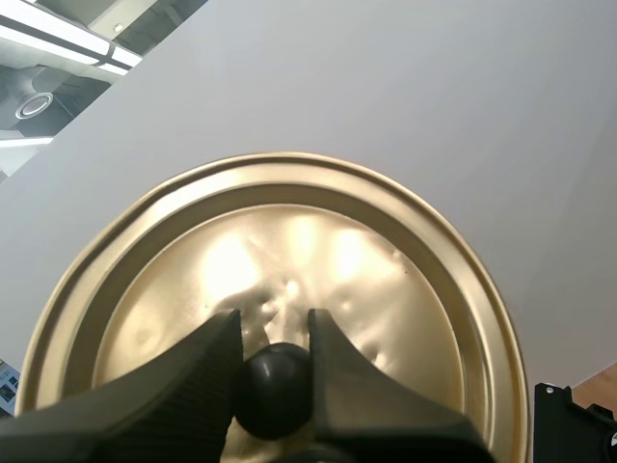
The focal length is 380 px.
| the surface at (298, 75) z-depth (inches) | 18 |
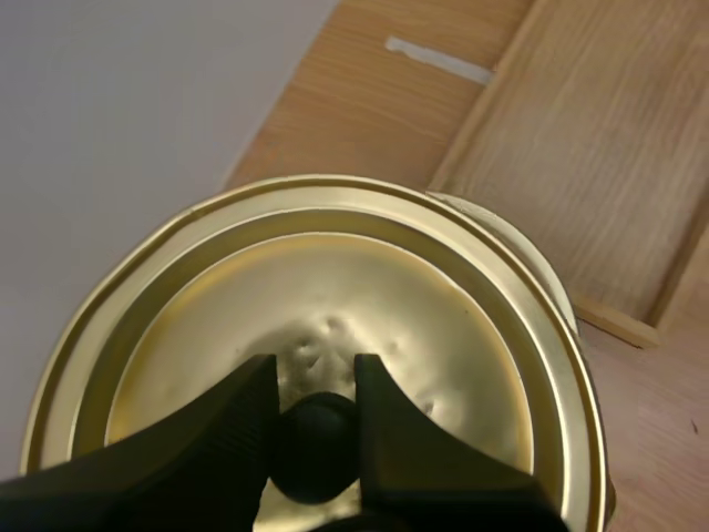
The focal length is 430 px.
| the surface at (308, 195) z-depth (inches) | 6 |
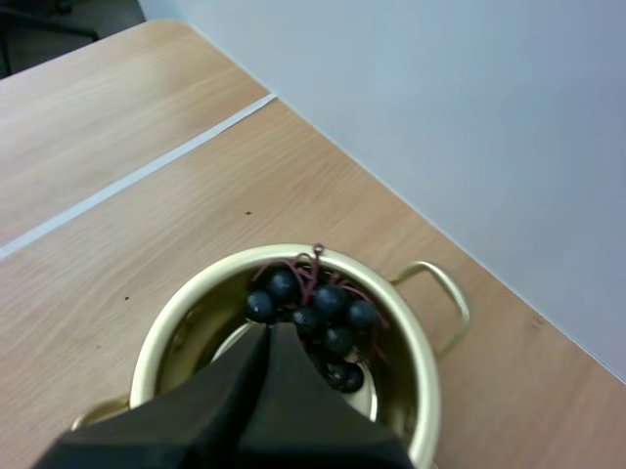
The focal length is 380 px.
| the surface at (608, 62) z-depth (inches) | 7 |
